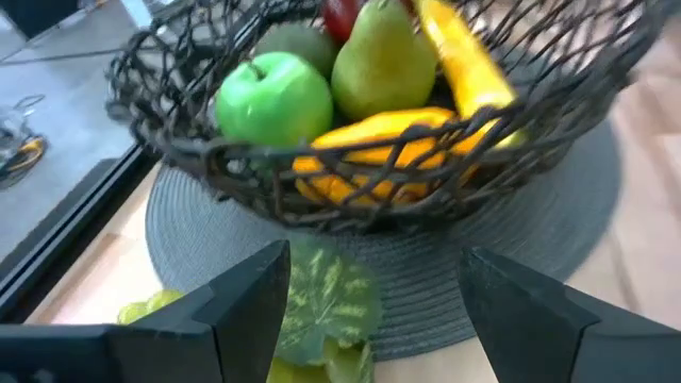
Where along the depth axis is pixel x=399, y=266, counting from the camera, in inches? About 7.8 in from the camera.
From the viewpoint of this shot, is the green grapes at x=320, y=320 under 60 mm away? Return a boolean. false
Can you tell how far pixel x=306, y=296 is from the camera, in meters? Approximately 0.137 m.
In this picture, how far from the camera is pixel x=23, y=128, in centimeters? Approximately 234.2 cm.
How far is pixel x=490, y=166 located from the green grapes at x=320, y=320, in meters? Looks like 0.095 m.
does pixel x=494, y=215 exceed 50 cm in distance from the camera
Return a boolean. false
